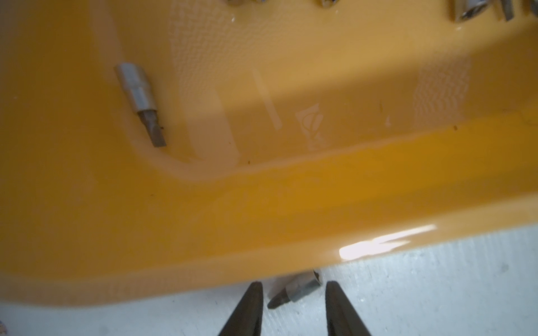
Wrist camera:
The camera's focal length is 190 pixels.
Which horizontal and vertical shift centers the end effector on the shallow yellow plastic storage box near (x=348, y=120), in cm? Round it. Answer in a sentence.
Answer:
The horizontal and vertical correction to target the shallow yellow plastic storage box is 3 centimeters to the right and 7 centimeters up.
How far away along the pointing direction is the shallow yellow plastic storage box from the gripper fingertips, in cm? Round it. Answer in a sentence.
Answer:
Ignoring sideways offset, the shallow yellow plastic storage box is ahead of the fingertips along the tool axis by 3 centimeters.
